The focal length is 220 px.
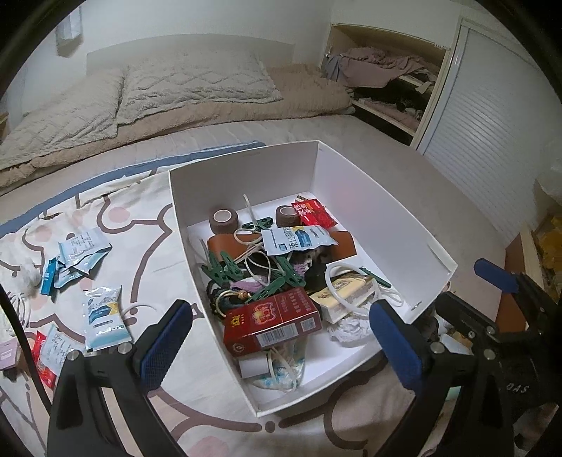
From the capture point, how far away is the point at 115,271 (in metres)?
0.259

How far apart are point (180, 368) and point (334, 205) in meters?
0.350

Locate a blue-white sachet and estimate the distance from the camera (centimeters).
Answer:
(299,239), 28.5 centimeters

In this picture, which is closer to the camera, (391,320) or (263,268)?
(391,320)

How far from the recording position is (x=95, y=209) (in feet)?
1.020

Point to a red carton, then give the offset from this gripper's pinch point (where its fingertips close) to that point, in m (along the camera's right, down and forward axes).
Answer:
[274, 322], offset (-0.003, 0.035, 0.049)

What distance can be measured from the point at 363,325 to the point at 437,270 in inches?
4.74

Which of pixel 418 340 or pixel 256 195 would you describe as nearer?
pixel 418 340

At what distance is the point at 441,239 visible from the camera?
42.4 cm

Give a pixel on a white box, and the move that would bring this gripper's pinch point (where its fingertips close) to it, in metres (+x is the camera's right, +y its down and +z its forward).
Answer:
(404,225), offset (0.168, -0.056, 0.122)

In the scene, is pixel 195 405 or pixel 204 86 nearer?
pixel 195 405

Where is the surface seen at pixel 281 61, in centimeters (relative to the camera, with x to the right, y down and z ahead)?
(1.6, -100.0, 89.0)

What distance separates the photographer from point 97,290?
21.7 cm

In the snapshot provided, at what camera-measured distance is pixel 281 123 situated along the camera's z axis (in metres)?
0.745

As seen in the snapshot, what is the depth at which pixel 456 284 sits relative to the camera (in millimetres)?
329

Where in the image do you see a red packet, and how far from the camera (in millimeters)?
(313,213), 351 millimeters

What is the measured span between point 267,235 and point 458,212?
63.5cm

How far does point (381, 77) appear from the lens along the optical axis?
0.721 m

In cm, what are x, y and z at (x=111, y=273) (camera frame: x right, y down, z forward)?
(-25.4, 4.8, 25.4)

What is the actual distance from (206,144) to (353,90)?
927mm

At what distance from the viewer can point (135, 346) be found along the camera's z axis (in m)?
0.066
